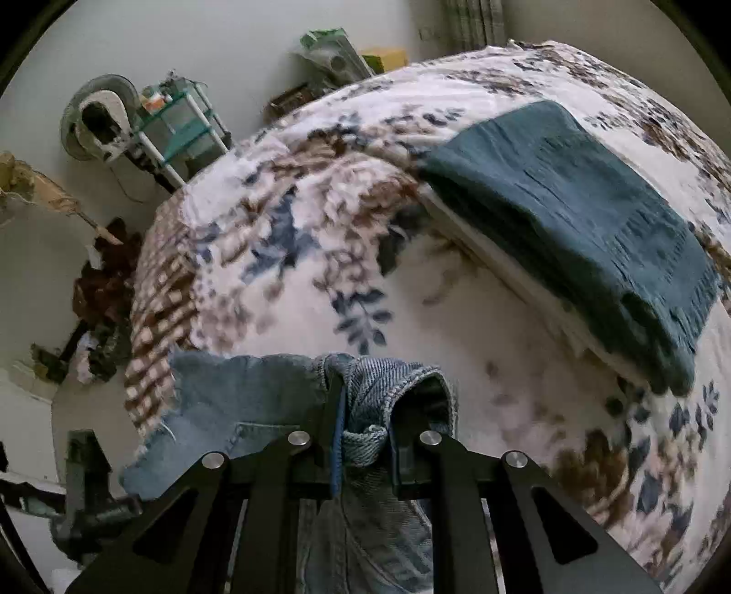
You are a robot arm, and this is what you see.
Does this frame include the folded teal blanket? yes
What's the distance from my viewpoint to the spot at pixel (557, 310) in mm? 209
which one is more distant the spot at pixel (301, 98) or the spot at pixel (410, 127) spot at pixel (301, 98)
